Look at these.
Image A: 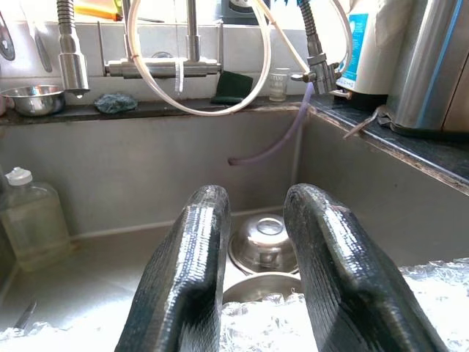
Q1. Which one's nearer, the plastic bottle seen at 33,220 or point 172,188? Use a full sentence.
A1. Of the plastic bottle seen at 33,220 and point 172,188, the shallower in depth is the plastic bottle seen at 33,220.

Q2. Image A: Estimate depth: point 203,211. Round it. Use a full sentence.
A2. The photo places point 203,211 at a depth of 7 centimeters.

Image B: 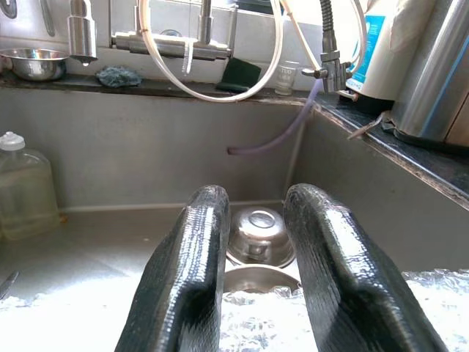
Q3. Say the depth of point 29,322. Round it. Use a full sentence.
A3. Point 29,322 has a depth from the camera of 10 centimeters.

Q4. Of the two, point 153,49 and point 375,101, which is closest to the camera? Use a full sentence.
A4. In the depth comparison of point 153,49 and point 375,101, the closer one is point 153,49.

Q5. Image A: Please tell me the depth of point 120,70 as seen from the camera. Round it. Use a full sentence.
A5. Seen from the camera, point 120,70 lies at a depth of 45 centimeters.

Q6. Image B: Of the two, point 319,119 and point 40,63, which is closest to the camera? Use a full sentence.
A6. Checking point 319,119 against point 40,63, the one with less depth is point 40,63.

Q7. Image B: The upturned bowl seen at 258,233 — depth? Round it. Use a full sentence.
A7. The upturned bowl seen at 258,233 has a depth from the camera of 49 centimeters.

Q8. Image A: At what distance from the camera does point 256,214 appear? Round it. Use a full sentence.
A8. The estimated depth of point 256,214 from the camera is 61 centimeters.

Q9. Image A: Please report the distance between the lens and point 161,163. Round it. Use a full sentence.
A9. Point 161,163 sits 52 centimeters from the camera.

